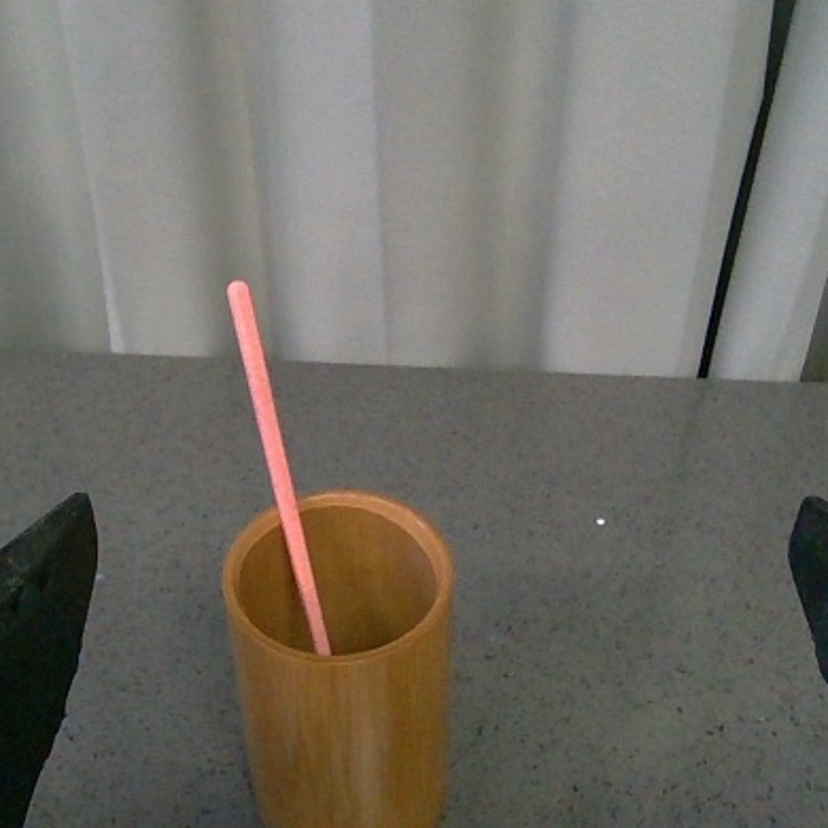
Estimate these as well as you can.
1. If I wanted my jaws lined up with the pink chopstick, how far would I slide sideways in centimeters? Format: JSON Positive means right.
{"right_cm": -5}
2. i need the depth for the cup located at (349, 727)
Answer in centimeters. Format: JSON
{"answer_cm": 27}
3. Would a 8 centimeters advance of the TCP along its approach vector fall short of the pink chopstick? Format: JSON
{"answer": true}
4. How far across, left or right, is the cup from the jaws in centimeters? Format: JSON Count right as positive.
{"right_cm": -1}
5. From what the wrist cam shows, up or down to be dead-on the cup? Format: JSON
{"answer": "down"}
